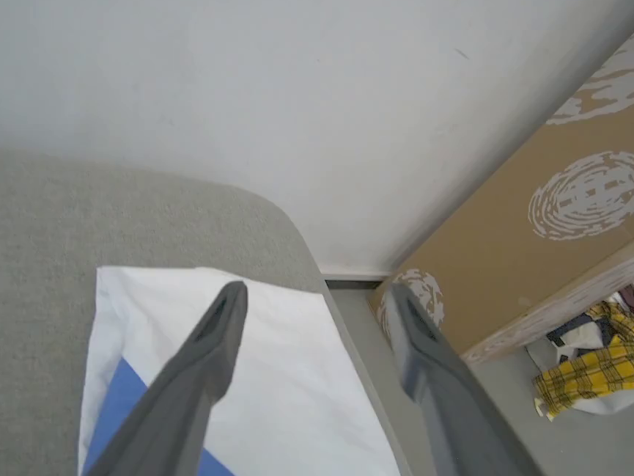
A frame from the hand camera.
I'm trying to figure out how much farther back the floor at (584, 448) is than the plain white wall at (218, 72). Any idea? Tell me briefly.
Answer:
by 51.8 cm
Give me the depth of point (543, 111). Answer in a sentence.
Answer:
It's 73.3 cm away.
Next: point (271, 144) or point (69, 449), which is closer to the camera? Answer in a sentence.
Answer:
Point (69, 449) is in front.
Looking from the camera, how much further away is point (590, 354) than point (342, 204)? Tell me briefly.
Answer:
Roughly 21.8 cm farther from the camera.
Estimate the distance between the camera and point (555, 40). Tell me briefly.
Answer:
Looks like 60.3 cm.
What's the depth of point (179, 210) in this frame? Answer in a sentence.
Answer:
I'd say 33.5 cm.
